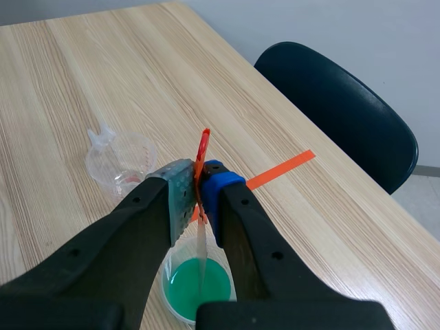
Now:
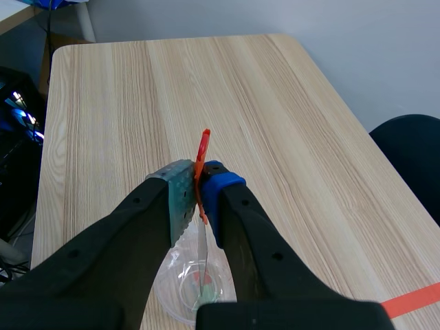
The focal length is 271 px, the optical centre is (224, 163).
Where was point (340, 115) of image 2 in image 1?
[229, 56]
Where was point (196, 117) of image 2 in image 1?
[106, 74]
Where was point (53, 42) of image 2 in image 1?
out of view
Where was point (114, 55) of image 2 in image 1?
[15, 35]
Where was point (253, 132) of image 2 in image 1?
[158, 78]
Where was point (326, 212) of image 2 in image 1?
[224, 122]
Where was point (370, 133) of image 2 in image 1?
[254, 66]
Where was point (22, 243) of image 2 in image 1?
out of view
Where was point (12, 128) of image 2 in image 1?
out of view
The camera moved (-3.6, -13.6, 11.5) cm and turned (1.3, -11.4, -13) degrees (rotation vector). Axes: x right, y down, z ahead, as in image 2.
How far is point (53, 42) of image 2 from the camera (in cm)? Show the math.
In image 1: out of view, so can't triangulate
Depth ≈ 88.6 cm
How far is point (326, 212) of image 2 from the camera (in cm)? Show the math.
In image 1: (224, 122)
Lens distortion: small
With the camera's turn undone = (224, 122) rotated by (-1.3, 11.4, 13) degrees = (287, 135)
Disparity in y = 135 - 212 = -77 px
Pixels from centre = 135 - 163 = -28 px
Depth = (focal length * move down - pixels from centre * move ahead) / disparity = (271 * (-13.6) - (-28) * 11.5) / (-77) = (-3685.6 - (-322)) / (-77) = -3363.6 / (-77) = 43.7 cm
